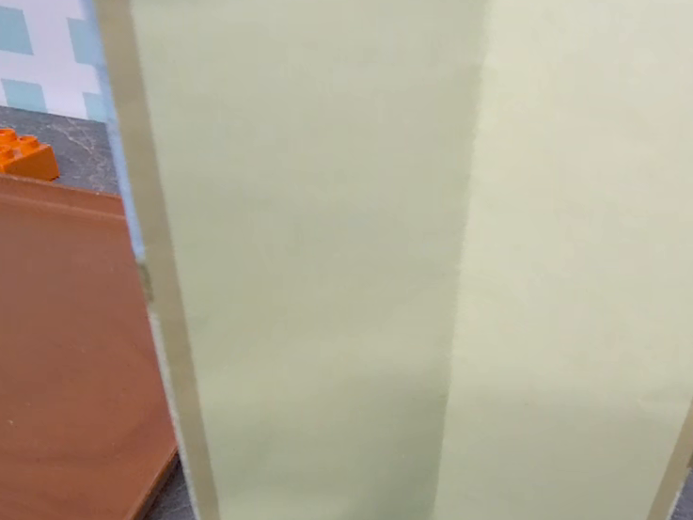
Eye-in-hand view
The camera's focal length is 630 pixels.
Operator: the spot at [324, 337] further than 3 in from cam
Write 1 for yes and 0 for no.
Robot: 1
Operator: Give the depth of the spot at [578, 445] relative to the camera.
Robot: roughly 124 mm
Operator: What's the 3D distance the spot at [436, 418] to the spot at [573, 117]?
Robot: roughly 68 mm
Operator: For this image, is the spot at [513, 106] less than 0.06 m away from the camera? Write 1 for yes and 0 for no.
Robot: 0
